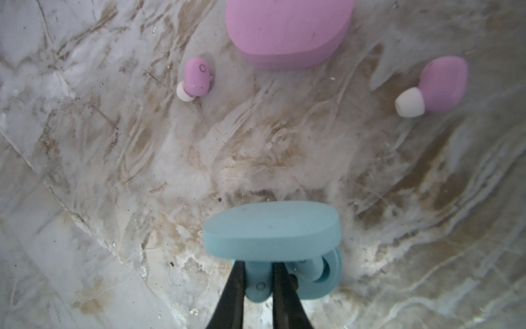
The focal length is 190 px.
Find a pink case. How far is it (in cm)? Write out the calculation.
Pixel: (287, 34)
Endpoints: (229, 34), (344, 34)
Span in pixels = 344 − 229 = 115 px
Physical span ≈ 5.4 cm
Depth = focal length × physical span / span in pixels = 190 × 5.4 / 115 = 8.9 cm
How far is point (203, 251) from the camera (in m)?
0.132
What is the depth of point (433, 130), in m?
0.089
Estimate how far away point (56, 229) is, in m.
0.181
